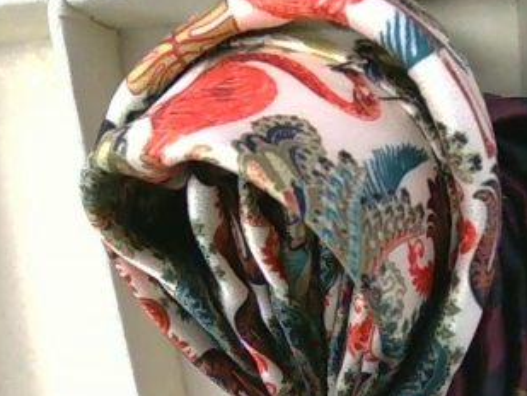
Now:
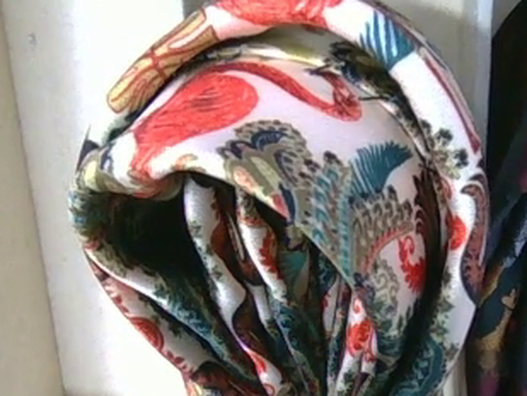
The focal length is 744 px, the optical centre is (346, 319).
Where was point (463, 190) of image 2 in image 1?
moved
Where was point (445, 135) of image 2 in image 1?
moved
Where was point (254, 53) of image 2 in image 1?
moved
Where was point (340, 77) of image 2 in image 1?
moved
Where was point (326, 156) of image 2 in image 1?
moved
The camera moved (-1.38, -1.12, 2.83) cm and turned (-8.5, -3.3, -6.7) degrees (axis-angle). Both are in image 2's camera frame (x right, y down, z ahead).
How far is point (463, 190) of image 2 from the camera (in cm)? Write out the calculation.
Match in image 1: it moved, so can't triangulate
Estimated depth: about 9.3 cm
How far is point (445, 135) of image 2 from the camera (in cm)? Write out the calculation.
Match in image 1: it moved, so can't triangulate
Estimated depth: about 9.1 cm
